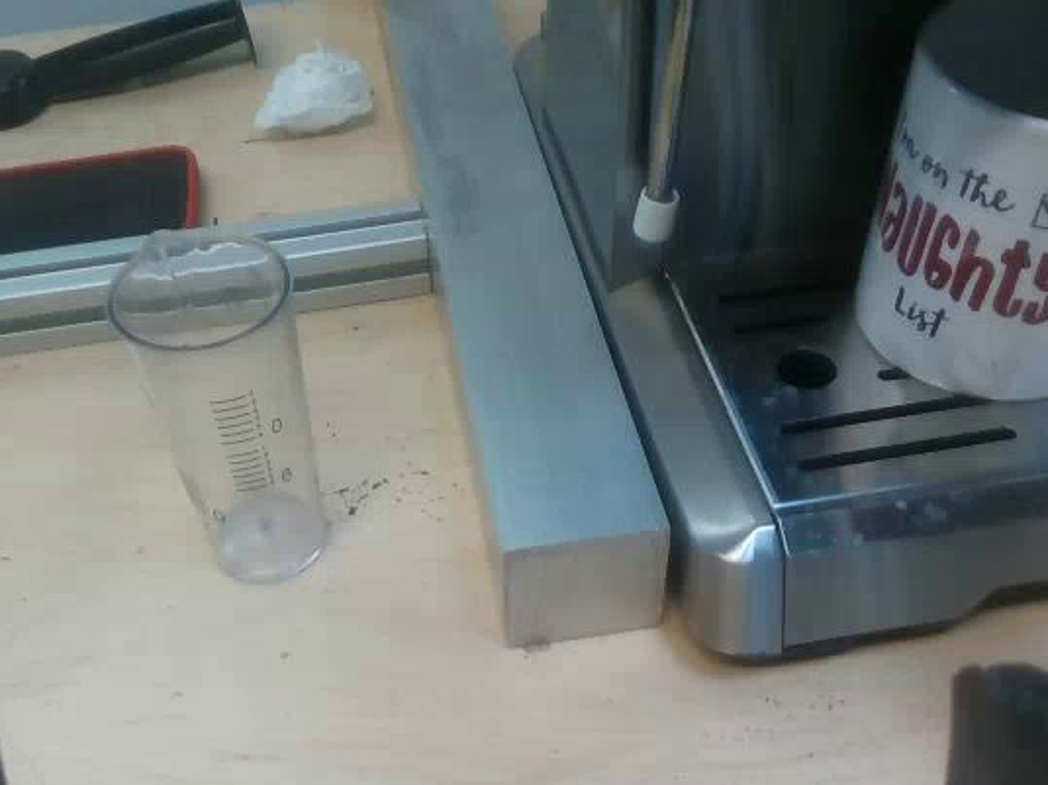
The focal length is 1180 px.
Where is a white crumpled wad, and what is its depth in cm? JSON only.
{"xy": [316, 87], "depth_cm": 57.7}
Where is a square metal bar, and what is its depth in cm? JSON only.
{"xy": [529, 390], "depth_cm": 39.0}
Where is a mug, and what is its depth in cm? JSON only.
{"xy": [966, 245], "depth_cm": 32.9}
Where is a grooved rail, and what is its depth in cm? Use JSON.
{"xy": [89, 294], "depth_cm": 48.1}
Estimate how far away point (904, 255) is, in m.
0.349
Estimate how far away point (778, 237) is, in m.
0.413
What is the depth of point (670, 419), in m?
0.372
